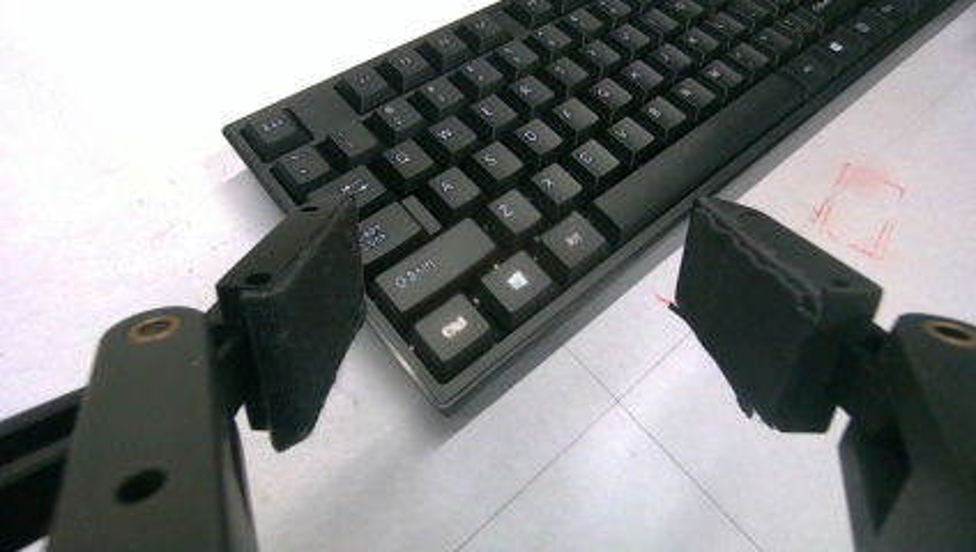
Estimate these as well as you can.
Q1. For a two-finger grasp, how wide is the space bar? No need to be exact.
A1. 17 mm

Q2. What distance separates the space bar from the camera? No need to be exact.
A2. 167 mm

